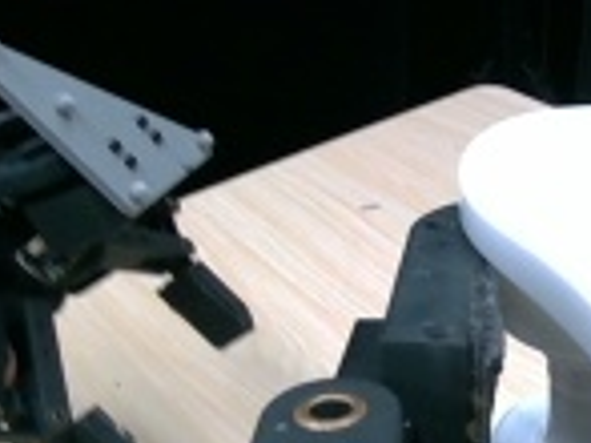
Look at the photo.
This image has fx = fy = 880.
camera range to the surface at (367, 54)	170.4 cm
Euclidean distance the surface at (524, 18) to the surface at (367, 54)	31.1 cm
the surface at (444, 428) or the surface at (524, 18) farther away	the surface at (524, 18)
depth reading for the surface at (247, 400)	48.7 cm
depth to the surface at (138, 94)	144.9 cm
